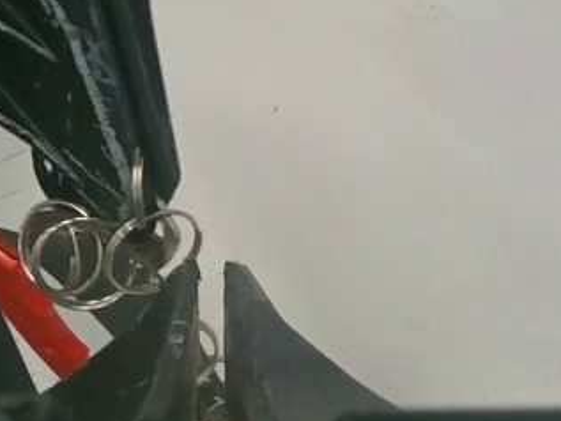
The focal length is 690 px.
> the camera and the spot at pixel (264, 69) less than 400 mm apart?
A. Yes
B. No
B
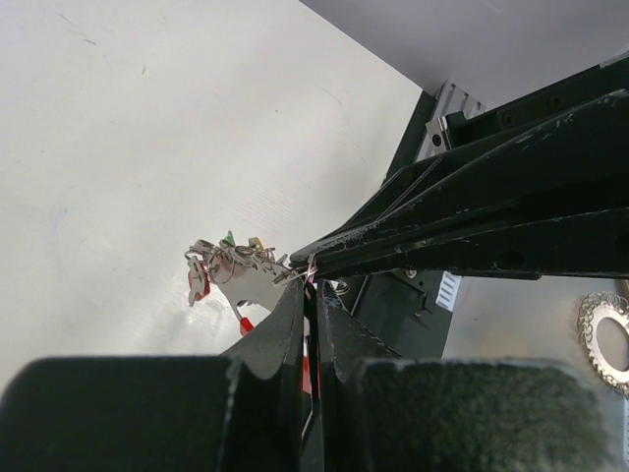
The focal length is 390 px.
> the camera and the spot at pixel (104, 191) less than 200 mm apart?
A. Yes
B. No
B
